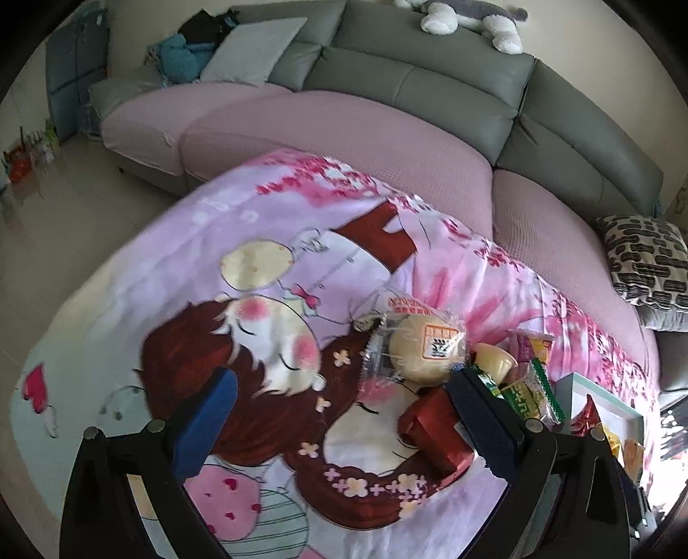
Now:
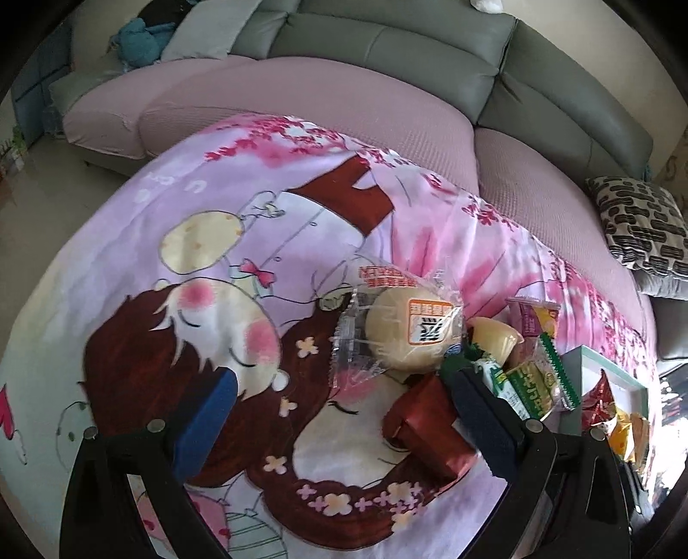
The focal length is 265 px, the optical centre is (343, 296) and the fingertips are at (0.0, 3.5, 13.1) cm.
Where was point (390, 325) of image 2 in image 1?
[409, 343]
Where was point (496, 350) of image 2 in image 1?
[493, 370]
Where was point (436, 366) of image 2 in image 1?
[443, 380]
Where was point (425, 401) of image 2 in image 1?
[433, 407]
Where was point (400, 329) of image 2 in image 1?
[416, 346]
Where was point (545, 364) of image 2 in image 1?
[535, 385]
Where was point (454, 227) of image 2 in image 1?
[466, 268]
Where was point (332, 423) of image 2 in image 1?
[357, 419]
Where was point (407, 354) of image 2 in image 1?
[421, 366]
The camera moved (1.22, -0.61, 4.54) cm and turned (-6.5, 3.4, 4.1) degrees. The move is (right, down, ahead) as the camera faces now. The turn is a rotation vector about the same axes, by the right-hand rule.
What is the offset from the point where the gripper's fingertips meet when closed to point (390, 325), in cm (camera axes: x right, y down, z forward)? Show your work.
Same point in image 1: (409, 343)
Lens distortion: too large to triangulate
Depth ≈ 13.9 cm
Right of the camera = (x - centre x) · depth / focal length = (390 - 343) · 13.9 / 265 = 2.5 cm
Down from the camera = (y - centre y) · depth / focal length = (325 - 296) · 13.9 / 265 = 1.5 cm
Offset = (right, down, depth) - fingertips = (2.5, 1.5, 13.9) - (0.0, 3.5, 13.1) = (2.5, -2.0, 0.8) cm
Would the fingertips close on that exact spot? maybe
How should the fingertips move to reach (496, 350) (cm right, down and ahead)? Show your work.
Same point in image 1: (493, 370)
Lens distortion: too large to triangulate
Depth ≈ 15.9 cm
Right of the camera ≈ 10.6 cm
Down from the camera ≈ 3.8 cm
Offset = (right, down, depth) - fingertips = (10.6, 3.8, 15.9) - (0.0, 3.5, 13.1) = (10.6, 0.3, 2.8) cm
Would the fingertips close on that exact spot? no
